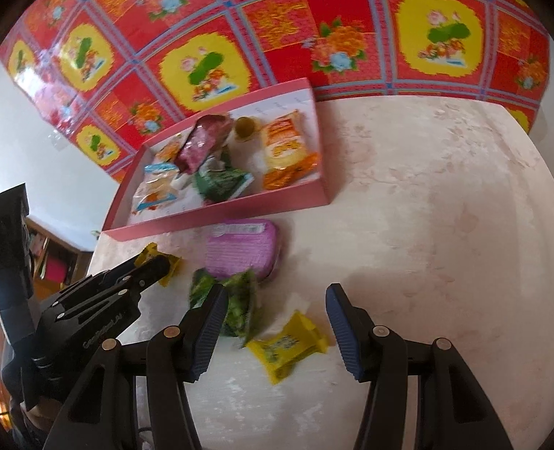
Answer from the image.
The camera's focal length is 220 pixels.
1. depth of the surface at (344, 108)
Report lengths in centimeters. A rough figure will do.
22 cm.
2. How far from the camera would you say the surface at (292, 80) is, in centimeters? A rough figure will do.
Looks like 23 cm.
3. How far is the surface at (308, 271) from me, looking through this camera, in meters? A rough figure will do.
0.15 m or so.
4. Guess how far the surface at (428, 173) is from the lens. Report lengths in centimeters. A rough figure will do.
It's about 15 cm away.
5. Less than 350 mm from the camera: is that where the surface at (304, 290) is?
Yes
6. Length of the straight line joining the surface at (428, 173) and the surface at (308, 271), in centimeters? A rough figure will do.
They're about 13 cm apart.
